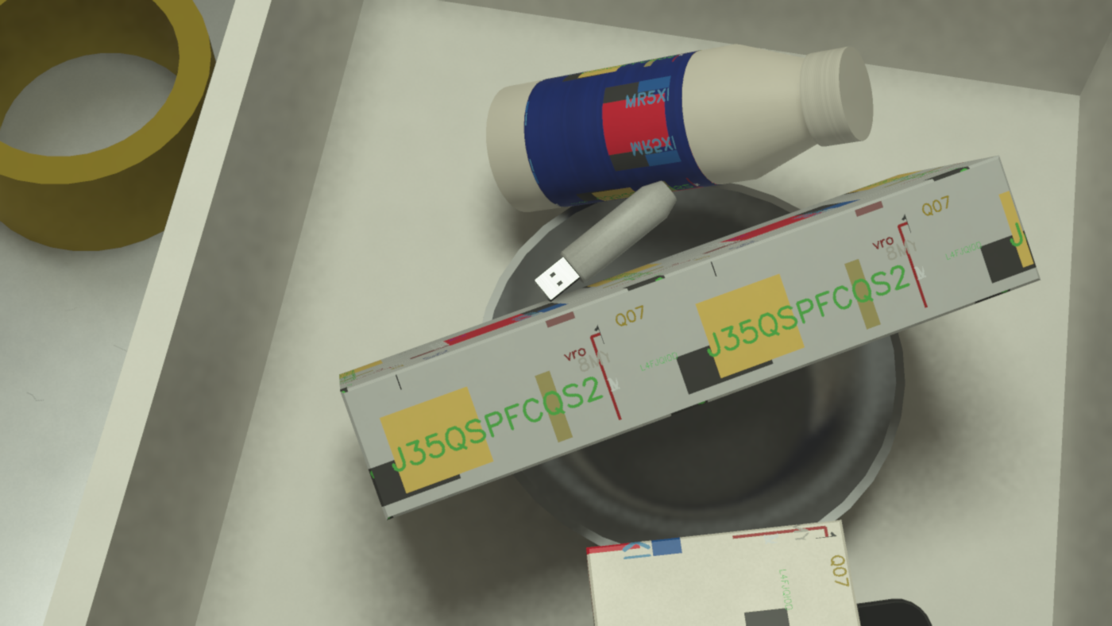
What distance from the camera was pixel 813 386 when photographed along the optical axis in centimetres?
62.8

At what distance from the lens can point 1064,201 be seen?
2.202 feet

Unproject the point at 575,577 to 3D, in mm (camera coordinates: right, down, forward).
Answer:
(6, 88, 604)

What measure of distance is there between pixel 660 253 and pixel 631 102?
76mm

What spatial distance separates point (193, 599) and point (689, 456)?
17.2 cm

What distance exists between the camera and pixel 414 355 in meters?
0.54

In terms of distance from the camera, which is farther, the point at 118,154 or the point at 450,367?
the point at 118,154

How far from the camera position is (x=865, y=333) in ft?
1.67

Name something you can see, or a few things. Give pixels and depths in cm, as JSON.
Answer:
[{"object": "box", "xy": [685, 331], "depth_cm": 50.3}]

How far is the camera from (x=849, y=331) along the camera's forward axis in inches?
20.04

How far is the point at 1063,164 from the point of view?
678 mm

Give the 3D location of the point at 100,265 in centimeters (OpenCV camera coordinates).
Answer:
(-16.5, -1.7, 65.8)

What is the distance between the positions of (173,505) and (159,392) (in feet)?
0.16

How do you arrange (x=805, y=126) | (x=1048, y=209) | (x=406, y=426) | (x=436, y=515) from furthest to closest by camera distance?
1. (x=1048, y=209)
2. (x=436, y=515)
3. (x=805, y=126)
4. (x=406, y=426)

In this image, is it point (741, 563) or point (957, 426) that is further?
point (957, 426)

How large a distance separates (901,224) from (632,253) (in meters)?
0.15

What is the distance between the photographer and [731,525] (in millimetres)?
601

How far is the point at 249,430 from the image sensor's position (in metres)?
0.63
